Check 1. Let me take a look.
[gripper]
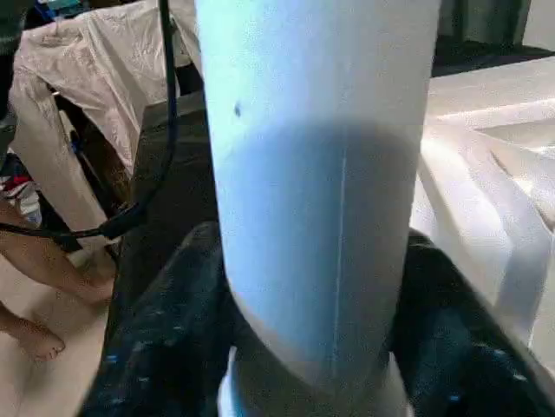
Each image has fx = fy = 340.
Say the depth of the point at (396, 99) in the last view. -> 5.7 cm.
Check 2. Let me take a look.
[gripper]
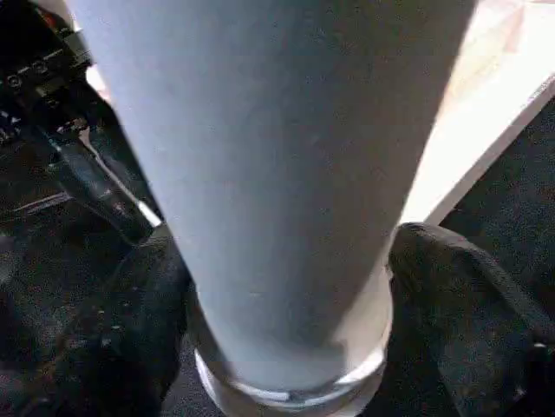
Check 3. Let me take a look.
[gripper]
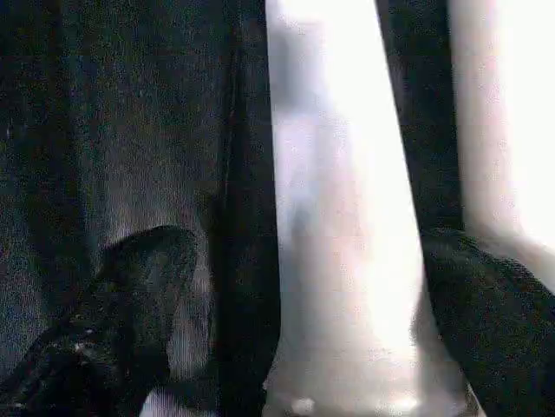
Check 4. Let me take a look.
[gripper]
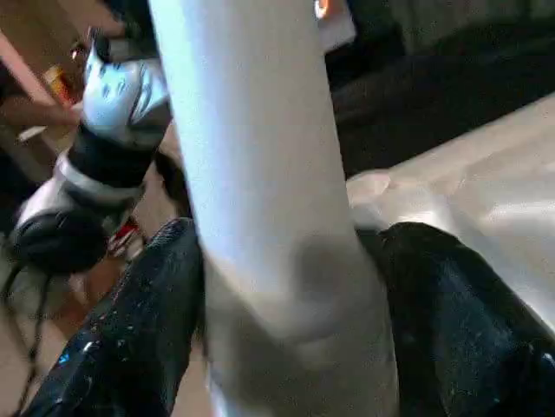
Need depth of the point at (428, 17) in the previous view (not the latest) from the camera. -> 12.2 cm.
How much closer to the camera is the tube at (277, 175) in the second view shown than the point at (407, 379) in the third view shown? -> 3.5 cm.
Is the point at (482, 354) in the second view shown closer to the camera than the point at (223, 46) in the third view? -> Yes.
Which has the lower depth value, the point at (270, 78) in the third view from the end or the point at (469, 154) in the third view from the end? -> The point at (270, 78) in the third view from the end.
